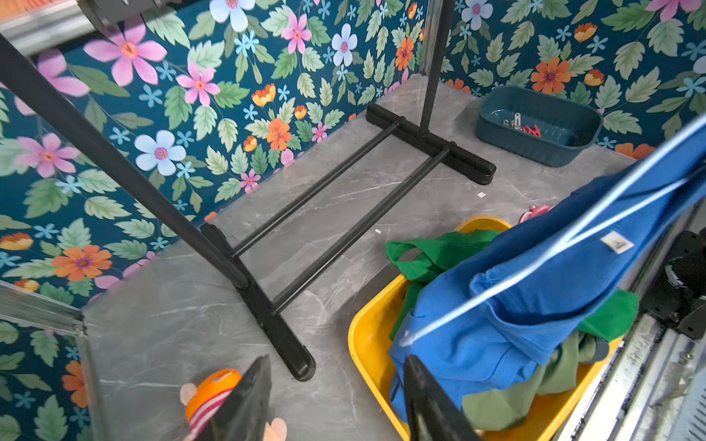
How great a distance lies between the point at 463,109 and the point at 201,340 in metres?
0.876

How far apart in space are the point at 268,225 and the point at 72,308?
434mm

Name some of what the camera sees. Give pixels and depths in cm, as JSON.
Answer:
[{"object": "teal basket", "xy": [540, 149], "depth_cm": 61.9}]

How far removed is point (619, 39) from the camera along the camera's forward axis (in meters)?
0.603

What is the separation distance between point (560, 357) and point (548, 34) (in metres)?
0.734

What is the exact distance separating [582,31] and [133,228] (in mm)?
1106

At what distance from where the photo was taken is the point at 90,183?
43.3 centimetres

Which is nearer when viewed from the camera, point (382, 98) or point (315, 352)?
point (315, 352)

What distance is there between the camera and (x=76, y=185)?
421mm

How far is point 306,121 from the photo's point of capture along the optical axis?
27.41 inches

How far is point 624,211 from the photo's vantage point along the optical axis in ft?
0.606

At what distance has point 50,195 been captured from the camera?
40.2cm

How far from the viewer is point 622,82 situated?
639 millimetres

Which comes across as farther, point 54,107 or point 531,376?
point 531,376

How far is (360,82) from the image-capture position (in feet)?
2.518

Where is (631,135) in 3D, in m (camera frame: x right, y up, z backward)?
(0.700, 0.199, -0.678)

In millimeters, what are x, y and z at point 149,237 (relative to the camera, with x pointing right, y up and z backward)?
(-461, -36, -553)

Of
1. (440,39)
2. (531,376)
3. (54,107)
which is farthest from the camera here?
(440,39)
